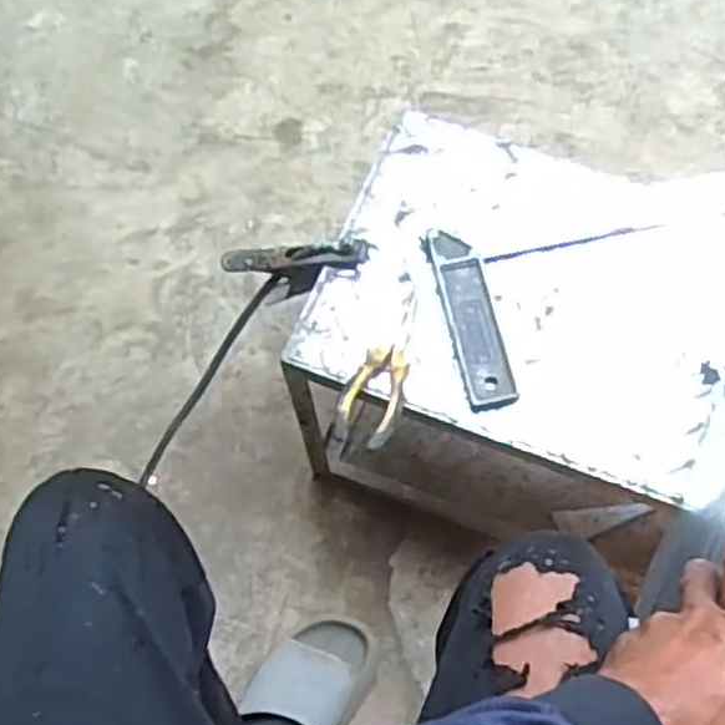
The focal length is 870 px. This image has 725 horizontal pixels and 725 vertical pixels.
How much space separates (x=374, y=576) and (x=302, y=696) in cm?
17.4

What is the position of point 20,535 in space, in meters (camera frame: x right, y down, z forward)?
(-0.215, 0.111, 0.547)

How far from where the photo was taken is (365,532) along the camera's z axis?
3.493 feet

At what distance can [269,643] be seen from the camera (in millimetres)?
976

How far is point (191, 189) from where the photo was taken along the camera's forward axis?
4.199ft

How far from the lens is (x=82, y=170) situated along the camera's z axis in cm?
131.9

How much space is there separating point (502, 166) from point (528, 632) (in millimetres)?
525

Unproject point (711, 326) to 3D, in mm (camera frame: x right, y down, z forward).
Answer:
(317, -28, 798)

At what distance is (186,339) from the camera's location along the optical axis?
116.8 centimetres

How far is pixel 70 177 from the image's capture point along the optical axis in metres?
1.311

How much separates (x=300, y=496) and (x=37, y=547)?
549 mm

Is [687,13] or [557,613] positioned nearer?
[557,613]

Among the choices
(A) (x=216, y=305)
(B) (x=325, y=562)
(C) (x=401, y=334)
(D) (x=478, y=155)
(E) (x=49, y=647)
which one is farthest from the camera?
(A) (x=216, y=305)

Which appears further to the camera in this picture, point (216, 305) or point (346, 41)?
point (346, 41)

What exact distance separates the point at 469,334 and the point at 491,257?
81 millimetres

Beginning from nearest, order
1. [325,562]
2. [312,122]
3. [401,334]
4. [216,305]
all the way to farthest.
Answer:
1. [401,334]
2. [325,562]
3. [216,305]
4. [312,122]

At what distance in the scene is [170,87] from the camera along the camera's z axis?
4.477 feet

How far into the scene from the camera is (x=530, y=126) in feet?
4.186

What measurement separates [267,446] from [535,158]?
457 mm

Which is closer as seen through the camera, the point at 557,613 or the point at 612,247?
the point at 557,613

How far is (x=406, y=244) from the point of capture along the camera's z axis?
2.805ft

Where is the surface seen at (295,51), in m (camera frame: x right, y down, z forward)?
(-0.094, -0.437, 1.384)

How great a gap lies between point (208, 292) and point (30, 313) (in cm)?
22.9
